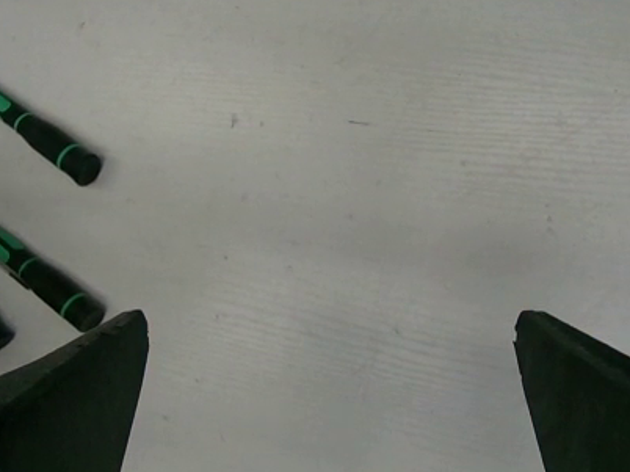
**How far apart are the jaw tips and the slim black-and-green screwdriver at 83,165? No need to be exact. Tell me briefly.**
Straight-line range from the fingertips to the slim black-and-green screwdriver at 83,165: 0.21 m.

